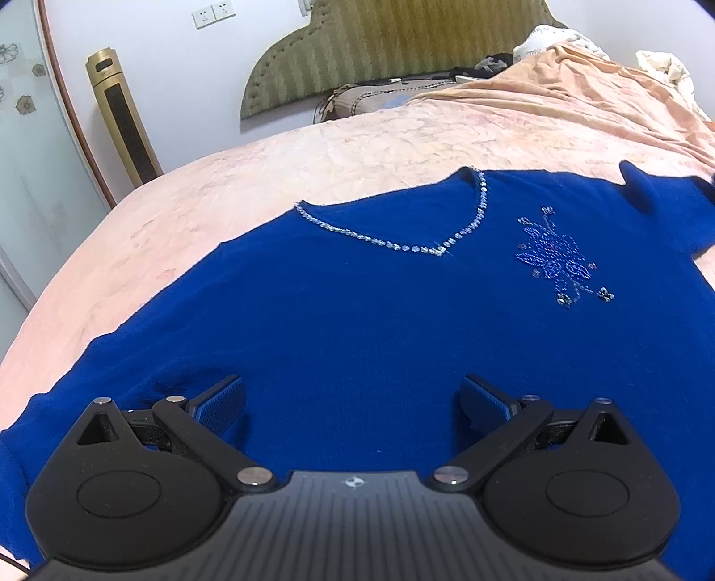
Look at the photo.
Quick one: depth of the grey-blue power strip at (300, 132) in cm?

Not visible

How far from the camera would you say the pink bedspread at (312, 151) is in cm?

44.1 centimetres

